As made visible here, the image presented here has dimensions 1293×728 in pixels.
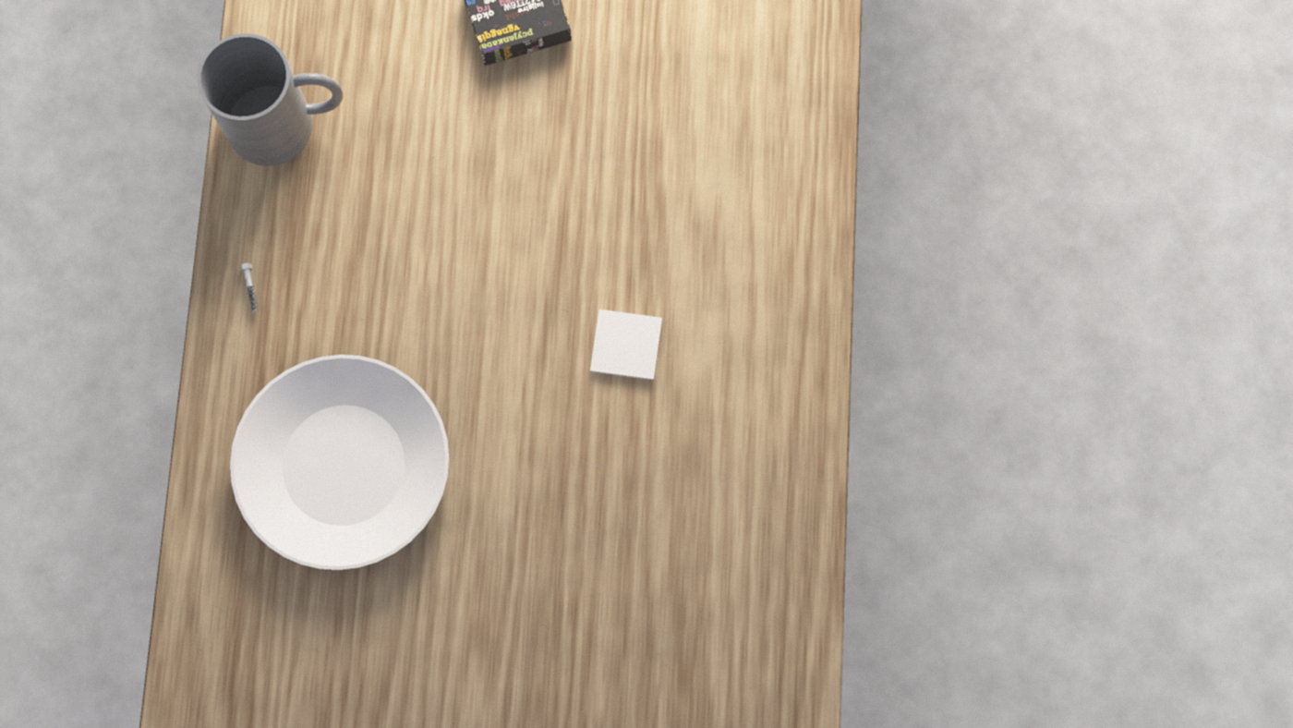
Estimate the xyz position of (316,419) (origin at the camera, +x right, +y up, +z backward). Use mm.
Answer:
(-289, -49, -1603)

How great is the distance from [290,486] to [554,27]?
0.476 meters

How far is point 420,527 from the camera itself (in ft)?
5.120

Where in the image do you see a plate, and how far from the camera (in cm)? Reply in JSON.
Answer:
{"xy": [339, 462], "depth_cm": 159.4}

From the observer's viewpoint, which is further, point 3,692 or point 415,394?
point 3,692

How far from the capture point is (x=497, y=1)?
1672 millimetres

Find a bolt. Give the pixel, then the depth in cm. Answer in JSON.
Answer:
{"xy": [249, 285], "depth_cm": 162.7}

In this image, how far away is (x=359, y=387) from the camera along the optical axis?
1.603 metres

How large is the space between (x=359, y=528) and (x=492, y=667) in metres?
0.165

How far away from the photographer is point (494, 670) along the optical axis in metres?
1.558

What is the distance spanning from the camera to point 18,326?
7.710 feet

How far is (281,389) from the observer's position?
1.592 metres

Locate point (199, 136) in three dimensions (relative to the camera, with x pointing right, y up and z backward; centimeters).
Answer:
(-58.8, 30.0, -241.2)

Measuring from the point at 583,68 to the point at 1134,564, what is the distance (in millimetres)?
1042

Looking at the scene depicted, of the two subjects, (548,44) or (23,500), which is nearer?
(548,44)

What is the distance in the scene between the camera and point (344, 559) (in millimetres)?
1558

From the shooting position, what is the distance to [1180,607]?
2.279 metres

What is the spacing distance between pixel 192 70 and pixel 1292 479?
152.2 cm

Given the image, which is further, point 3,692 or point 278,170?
point 3,692
